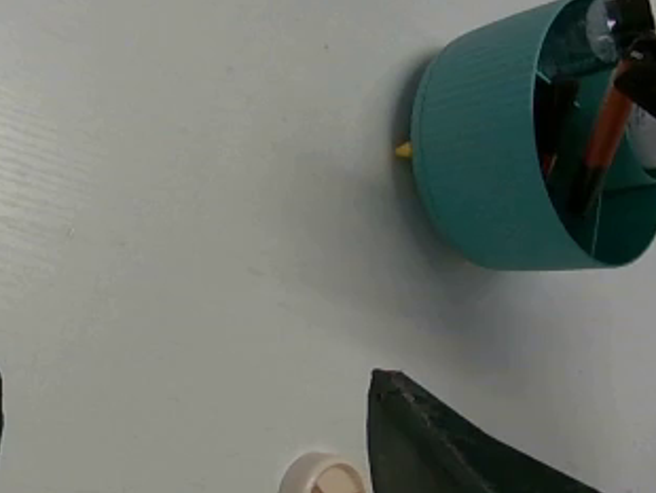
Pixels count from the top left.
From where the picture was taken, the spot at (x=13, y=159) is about 33.3 cm away.
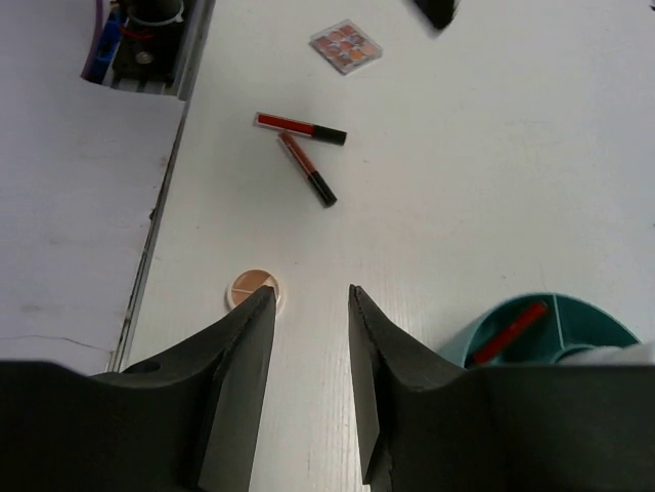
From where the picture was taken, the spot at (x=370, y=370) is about 8.2 cm away.
